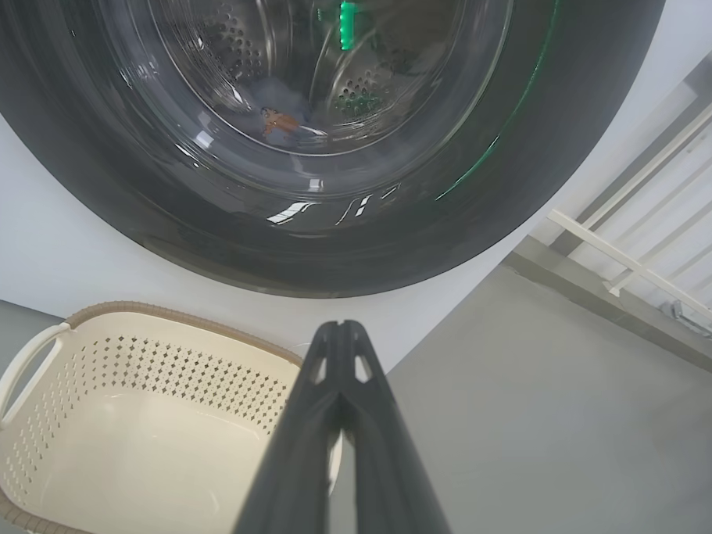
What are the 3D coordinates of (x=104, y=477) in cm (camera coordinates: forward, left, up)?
(38.4, 26.0, -21.8)

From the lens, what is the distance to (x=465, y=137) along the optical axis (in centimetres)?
30.3

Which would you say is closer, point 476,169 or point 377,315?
point 476,169

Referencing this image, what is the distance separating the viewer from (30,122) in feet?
0.844

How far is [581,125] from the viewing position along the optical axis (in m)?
0.274

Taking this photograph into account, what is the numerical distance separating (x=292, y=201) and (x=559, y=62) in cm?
23.2

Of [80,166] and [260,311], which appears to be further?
[260,311]

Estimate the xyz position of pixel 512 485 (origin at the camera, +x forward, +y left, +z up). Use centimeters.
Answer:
(64.8, -26.6, -37.2)

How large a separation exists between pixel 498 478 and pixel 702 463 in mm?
752

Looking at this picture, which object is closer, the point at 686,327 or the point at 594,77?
the point at 594,77

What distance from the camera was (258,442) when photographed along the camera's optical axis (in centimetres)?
48.1

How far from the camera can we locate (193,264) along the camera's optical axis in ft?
1.160

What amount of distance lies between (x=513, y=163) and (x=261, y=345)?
1.055 feet

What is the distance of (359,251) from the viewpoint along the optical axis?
35.2 centimetres

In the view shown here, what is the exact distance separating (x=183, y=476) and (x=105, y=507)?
0.077m

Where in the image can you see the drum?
(277, 119)

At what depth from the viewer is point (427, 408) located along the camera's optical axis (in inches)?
26.49

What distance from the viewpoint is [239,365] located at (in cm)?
44.6
